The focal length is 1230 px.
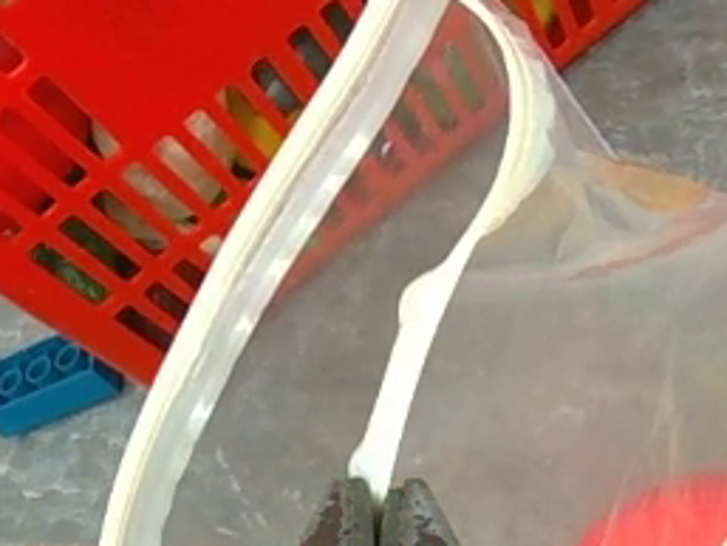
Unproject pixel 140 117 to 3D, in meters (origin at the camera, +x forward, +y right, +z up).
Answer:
(0.426, -0.076, 0.053)

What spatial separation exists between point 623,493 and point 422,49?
0.081 meters

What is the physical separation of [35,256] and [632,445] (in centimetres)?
30.6

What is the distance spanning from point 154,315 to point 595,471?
0.325 metres

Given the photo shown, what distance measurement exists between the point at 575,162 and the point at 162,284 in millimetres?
328

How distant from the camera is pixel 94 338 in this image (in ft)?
1.569

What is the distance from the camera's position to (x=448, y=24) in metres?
0.207

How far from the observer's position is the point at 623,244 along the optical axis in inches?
7.25

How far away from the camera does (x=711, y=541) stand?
19.3cm

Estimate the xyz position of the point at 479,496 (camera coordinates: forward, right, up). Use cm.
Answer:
(15.6, 1.5, -2.9)

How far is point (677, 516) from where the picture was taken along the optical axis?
19.0 cm

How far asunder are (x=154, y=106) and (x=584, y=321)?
27.8cm

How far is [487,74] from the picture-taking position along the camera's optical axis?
0.694ft

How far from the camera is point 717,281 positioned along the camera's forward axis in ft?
0.667

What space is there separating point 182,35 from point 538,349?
0.279 m

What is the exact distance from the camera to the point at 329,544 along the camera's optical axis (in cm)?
11.6

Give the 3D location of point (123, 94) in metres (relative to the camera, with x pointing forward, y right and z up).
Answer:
(0.418, -0.080, 0.059)

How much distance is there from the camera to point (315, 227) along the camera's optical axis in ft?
0.712
